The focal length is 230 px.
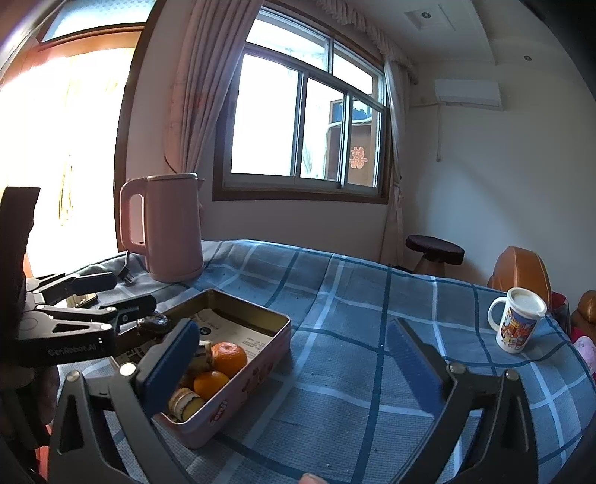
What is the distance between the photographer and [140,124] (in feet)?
2.621

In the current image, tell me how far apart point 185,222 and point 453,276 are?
8.575 ft

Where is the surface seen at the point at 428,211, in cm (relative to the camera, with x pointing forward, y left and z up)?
(222.2, -155.8, 49.7)

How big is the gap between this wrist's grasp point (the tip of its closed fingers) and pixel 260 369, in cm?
13.1

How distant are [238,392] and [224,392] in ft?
0.079

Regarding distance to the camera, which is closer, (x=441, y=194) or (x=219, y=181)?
(x=219, y=181)

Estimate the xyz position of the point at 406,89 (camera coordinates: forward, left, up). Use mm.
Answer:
(1847, -1325, 1899)

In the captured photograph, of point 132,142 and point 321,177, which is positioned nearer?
point 132,142

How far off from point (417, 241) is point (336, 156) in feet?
3.541

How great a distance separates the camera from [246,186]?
1327 mm

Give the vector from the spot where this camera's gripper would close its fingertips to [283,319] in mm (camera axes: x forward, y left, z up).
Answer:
(160, 11, -48)

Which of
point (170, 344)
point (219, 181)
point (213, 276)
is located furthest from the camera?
point (219, 181)

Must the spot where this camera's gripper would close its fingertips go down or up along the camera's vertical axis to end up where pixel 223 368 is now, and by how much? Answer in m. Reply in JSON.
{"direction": "down", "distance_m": 0.084}

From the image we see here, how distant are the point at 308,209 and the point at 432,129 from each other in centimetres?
185.2

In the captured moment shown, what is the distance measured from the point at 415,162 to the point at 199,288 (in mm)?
2683

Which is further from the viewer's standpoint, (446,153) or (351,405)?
(446,153)

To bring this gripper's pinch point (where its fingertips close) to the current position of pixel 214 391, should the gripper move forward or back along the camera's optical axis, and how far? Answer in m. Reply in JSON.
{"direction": "forward", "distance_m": 0.053}

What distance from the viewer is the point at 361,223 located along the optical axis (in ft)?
6.953

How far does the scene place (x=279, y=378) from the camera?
0.241 m

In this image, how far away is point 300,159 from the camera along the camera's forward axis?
153.9 centimetres

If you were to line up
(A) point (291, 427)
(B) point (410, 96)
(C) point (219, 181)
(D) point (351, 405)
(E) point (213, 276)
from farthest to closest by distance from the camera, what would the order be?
(B) point (410, 96), (C) point (219, 181), (E) point (213, 276), (D) point (351, 405), (A) point (291, 427)

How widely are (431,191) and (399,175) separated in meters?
0.427

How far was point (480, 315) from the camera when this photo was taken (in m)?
0.329

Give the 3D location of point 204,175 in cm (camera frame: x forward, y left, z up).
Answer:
(111.2, 46.6, 42.7)

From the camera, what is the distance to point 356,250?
2189 millimetres

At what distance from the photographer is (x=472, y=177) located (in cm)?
170.4

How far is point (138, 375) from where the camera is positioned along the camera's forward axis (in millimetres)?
62
